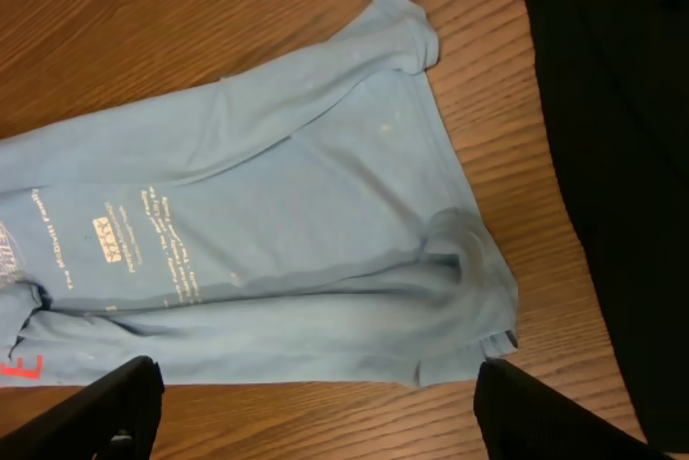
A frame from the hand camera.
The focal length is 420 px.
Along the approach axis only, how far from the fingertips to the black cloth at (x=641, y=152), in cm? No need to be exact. Approx. 17 cm.
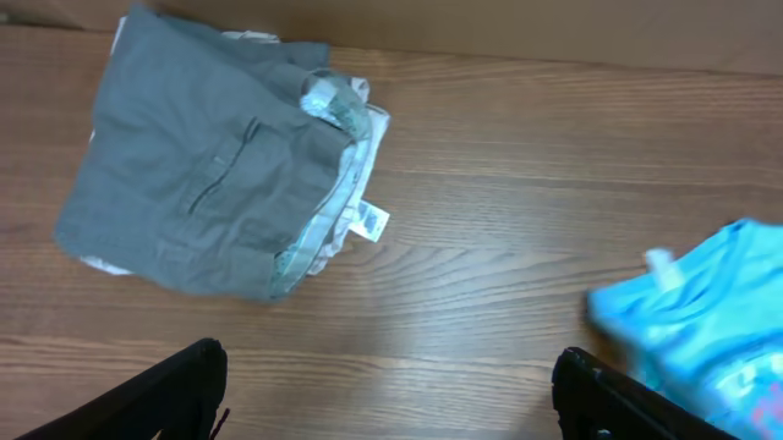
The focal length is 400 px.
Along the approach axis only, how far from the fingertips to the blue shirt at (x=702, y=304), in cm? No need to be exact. Approx. 26 cm.
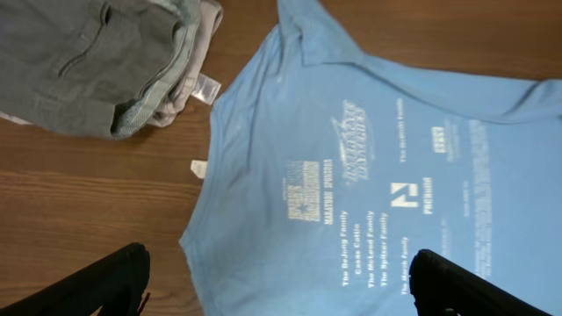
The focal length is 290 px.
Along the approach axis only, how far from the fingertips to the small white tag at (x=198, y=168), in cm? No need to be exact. Approx. 32 cm.
